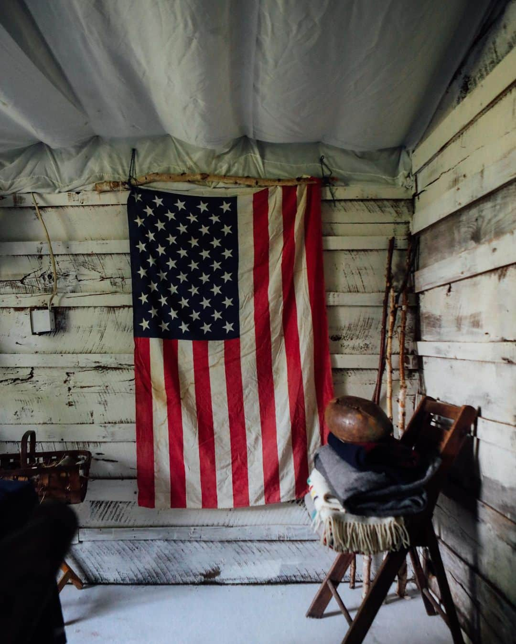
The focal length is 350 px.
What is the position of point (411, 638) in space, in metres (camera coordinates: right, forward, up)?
(0.66, 1.50, -1.36)

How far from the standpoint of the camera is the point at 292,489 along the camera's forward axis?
191 centimetres

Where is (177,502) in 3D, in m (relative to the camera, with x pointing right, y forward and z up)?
(-0.44, 1.90, -0.98)

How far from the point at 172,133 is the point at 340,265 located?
1166mm

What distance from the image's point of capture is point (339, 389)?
2.02 metres

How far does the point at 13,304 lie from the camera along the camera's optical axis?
6.63ft

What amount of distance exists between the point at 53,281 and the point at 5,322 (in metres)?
0.37

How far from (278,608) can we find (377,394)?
45.7 inches

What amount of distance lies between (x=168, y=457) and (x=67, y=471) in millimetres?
489

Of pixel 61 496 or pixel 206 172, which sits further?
pixel 206 172

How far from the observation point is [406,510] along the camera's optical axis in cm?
121

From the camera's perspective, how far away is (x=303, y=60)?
1368 millimetres

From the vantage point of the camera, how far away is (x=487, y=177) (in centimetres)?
137

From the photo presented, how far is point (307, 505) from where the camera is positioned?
194cm

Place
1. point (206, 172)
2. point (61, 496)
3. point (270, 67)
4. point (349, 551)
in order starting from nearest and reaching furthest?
point (349, 551) < point (270, 67) < point (61, 496) < point (206, 172)

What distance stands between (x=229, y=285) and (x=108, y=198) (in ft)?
2.88

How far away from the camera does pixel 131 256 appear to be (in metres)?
1.96

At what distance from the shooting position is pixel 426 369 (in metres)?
1.91

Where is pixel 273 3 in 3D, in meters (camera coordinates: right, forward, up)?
(0.05, 1.15, 1.06)

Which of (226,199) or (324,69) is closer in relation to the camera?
(324,69)

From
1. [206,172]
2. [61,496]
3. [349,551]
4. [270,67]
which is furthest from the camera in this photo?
[206,172]

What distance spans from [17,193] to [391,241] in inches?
85.9

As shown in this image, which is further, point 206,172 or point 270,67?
point 206,172
